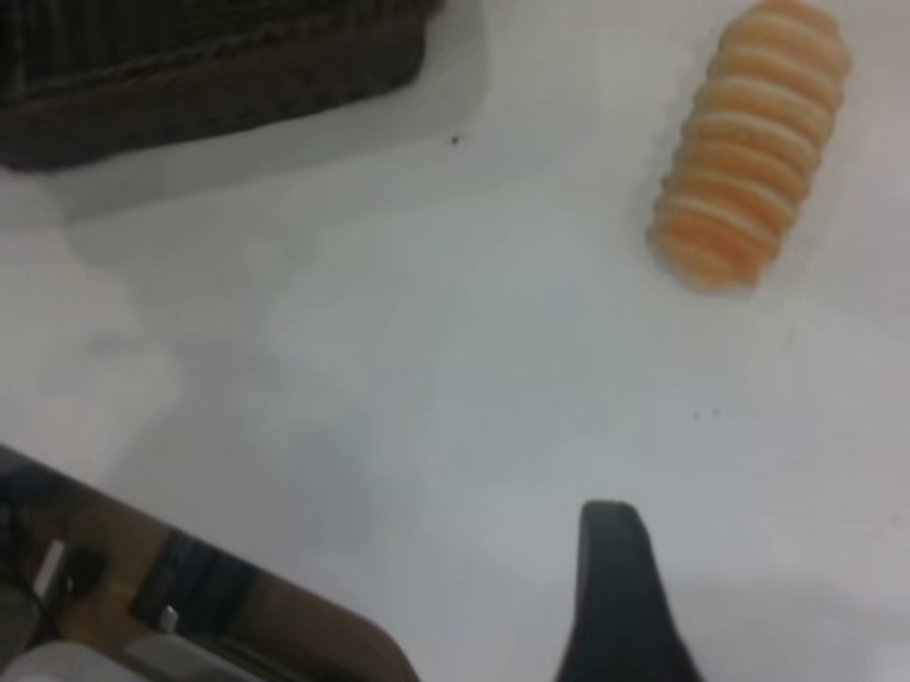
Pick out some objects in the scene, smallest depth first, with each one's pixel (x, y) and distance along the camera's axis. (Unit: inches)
- orange spiral bread roll: [758, 131], 15.5 in
- dark brown woven basket: [83, 81], 15.5 in

